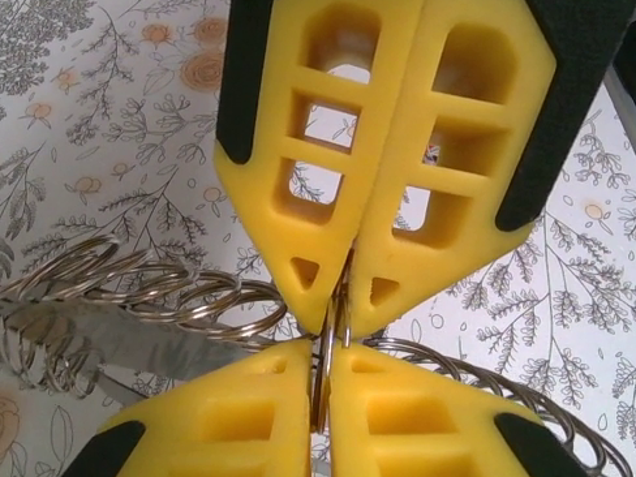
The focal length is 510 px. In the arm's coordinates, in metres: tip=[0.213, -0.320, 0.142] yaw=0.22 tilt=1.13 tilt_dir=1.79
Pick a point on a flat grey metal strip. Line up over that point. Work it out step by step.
Flat grey metal strip: pixel (110, 335)
Going straight down, the gripper lands at: (319, 474)
Gap right in the image ≈ -0.089 m
Gap up in the image ≈ 0.051 m
Image right, in the arm's axes = (cos(yaw), sin(yaw)) = (cos(0.22), sin(0.22)) = (0.976, 0.218)
Image up, in the arm's axes = (-sin(yaw), cos(yaw)) = (-0.218, 0.976)
Move = gap right * image right + gap up * image up = -0.089 * (0.976, 0.218) + 0.051 * (-0.218, 0.976) = (-0.098, 0.030) m
Target = tip + move = (0.213, -0.320) + (-0.098, 0.030) = (0.115, -0.290) m
Length of the move = sqrt((-0.098)^2 + 0.030^2) = 0.102 m
Lined up already (within 0.02 m)? 0.102 >= 0.02, so no
